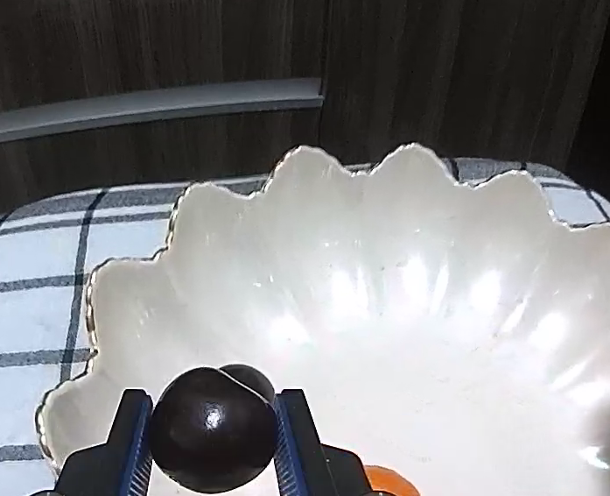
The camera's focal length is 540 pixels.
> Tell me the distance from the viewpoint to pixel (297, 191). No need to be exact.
27 cm.
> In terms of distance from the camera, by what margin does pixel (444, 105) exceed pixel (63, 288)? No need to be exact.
42 cm.
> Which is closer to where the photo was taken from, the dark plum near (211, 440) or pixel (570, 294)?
The dark plum near (211, 440).
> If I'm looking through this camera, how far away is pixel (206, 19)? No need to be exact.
54 cm.
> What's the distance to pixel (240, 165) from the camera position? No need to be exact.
66 cm.
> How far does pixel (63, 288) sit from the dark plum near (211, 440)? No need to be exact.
21 cm.
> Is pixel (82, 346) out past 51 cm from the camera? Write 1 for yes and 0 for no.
0
